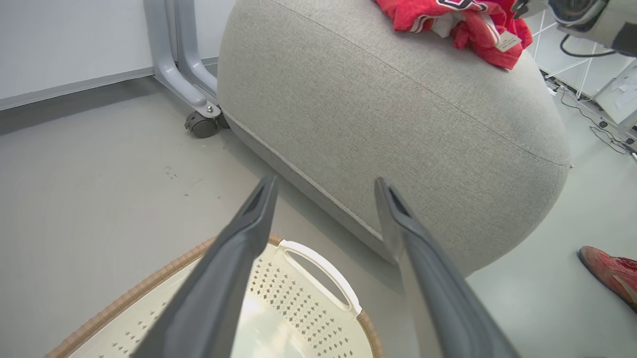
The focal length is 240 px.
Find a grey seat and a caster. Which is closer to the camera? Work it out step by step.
Grey seat: at (397, 99), depth ≈ 28.8 cm
Caster: at (201, 124), depth ≈ 53.3 cm
Comparison: 28.8 < 53.3
Answer: grey seat
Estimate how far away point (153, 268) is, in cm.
35.8
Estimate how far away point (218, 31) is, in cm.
63.0
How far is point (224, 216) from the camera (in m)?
0.446
